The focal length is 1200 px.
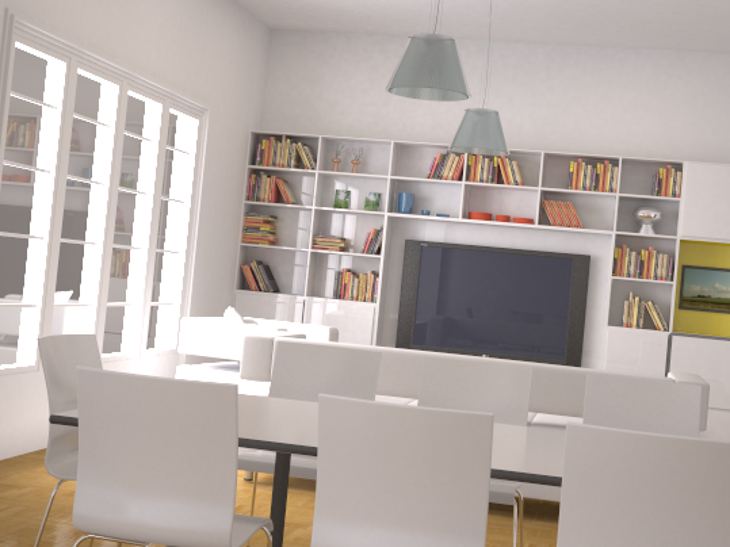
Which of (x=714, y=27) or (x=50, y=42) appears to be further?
(x=714, y=27)

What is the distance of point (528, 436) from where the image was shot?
174 inches

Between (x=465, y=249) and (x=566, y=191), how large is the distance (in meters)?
1.05

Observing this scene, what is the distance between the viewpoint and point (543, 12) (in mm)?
9620

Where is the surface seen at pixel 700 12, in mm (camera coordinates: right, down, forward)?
(2579, -2001, 9129)

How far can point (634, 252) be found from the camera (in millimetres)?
10296

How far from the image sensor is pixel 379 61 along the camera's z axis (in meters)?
11.1

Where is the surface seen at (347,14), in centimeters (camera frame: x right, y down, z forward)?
(-15, -226, 1037)

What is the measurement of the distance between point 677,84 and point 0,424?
658cm

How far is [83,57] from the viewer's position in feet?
24.6

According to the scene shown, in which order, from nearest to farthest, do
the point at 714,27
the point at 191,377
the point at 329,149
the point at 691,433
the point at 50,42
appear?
the point at 691,433
the point at 50,42
the point at 191,377
the point at 714,27
the point at 329,149

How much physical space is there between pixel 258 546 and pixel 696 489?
2.81 meters

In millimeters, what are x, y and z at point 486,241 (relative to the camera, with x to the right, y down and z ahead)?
(1099, -289, 10799)

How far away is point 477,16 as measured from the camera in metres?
9.99

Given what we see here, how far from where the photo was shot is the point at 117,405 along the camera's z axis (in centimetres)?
335

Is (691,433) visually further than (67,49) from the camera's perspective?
No

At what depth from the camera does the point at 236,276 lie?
11.0 meters

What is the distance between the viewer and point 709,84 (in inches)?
415

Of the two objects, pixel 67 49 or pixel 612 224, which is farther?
pixel 612 224

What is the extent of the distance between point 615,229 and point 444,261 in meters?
1.54

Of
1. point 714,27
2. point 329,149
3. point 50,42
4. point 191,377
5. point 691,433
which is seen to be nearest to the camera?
point 691,433

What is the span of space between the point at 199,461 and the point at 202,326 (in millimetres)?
5187

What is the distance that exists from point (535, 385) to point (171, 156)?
391cm
